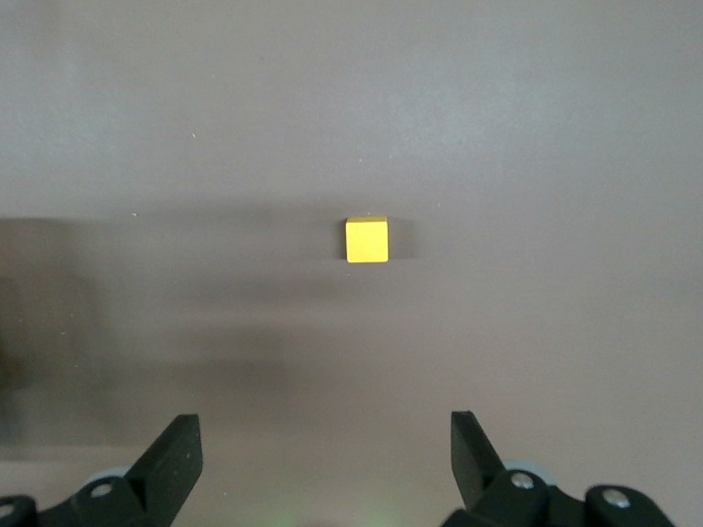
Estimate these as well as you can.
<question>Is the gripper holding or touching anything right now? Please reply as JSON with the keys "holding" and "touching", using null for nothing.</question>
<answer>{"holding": null, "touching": null}</answer>
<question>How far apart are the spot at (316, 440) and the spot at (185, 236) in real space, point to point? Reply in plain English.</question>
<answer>A straight line from the spot at (316, 440) to the spot at (185, 236) would be 355 mm long.</answer>
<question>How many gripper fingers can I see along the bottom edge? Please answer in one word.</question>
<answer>Two</answer>
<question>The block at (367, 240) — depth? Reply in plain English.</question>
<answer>The block at (367, 240) has a depth from the camera of 516 mm.</answer>
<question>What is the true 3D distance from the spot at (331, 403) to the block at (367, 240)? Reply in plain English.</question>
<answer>The distance separating the spot at (331, 403) and the block at (367, 240) is roughly 259 mm.</answer>
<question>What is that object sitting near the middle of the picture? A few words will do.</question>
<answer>A small yellow block</answer>
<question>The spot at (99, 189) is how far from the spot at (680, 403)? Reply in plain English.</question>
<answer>The spot at (680, 403) and the spot at (99, 189) sit about 851 mm from each other.</answer>
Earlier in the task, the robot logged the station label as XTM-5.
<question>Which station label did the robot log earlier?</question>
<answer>The robot logged the station label XTM-5.</answer>
